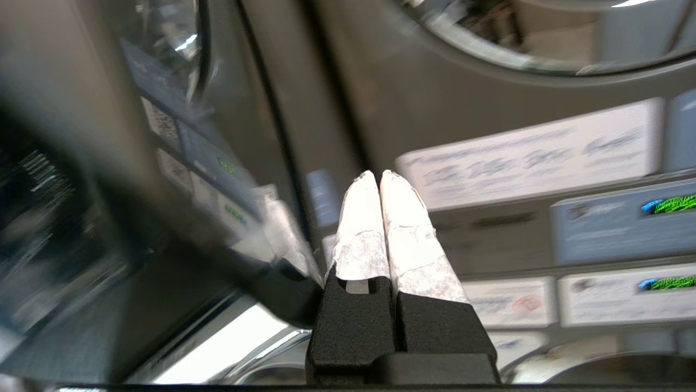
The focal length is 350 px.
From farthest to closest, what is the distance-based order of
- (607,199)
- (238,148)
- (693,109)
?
(238,148)
(607,199)
(693,109)

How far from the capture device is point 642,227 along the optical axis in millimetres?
449

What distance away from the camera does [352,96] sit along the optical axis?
1.537 ft

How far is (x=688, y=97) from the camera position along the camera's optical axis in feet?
1.188

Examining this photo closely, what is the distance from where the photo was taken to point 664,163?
15.82 inches

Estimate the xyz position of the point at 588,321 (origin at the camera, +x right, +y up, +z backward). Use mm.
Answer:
(382, -196, -543)

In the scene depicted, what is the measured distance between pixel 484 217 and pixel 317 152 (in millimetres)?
257

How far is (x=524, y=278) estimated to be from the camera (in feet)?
1.744

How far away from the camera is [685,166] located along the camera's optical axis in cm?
40.0

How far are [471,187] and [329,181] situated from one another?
207 mm

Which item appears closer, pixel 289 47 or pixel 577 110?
pixel 577 110

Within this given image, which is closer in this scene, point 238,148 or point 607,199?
point 607,199

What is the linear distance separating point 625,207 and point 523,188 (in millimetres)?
127

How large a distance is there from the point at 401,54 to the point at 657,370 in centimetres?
64.7

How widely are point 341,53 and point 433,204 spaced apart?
0.241 metres

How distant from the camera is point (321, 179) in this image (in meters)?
0.544

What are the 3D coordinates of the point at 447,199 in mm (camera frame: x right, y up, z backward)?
(143, -4, -498)

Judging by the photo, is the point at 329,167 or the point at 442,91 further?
the point at 329,167

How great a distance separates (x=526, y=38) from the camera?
37.8 centimetres

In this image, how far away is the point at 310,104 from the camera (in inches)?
19.29

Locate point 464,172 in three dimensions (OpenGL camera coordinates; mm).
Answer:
(159, 32, -470)

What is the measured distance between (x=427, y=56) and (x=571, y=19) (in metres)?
0.150

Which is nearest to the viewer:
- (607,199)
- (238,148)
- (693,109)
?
(693,109)
